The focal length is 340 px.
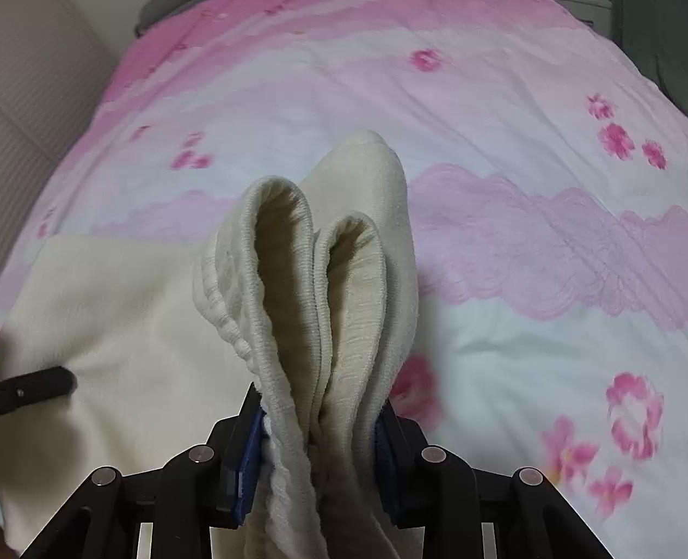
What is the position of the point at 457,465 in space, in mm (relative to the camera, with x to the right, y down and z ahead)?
(27, 42, 66)

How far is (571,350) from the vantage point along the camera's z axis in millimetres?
188

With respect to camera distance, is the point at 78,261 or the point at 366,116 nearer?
the point at 78,261

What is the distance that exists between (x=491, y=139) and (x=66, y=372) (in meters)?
0.378

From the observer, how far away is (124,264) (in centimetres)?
16.2

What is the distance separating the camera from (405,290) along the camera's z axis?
0.102 m

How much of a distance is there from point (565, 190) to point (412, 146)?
148 millimetres

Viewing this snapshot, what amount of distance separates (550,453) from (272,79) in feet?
1.874

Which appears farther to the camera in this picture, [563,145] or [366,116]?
[366,116]

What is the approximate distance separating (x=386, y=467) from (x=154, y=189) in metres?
0.461

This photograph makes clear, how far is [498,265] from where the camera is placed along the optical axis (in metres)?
0.228

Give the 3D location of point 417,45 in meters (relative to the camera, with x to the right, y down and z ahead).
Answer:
(0.115, -0.343, 0.398)

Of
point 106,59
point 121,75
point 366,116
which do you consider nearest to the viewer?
point 366,116

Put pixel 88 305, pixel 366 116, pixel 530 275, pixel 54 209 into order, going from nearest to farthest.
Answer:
1. pixel 88 305
2. pixel 530 275
3. pixel 366 116
4. pixel 54 209

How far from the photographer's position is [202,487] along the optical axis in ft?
0.202

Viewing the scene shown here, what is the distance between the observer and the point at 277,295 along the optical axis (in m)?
0.091

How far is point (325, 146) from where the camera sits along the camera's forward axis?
1.095ft

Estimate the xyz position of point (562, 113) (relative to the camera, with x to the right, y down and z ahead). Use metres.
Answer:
(0.235, -0.178, 0.269)

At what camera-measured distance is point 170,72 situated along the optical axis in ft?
2.426

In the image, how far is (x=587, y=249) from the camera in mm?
212

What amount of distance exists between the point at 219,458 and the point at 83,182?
2.520 feet

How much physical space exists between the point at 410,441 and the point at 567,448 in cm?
16.6

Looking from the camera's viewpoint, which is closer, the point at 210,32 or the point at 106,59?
the point at 210,32
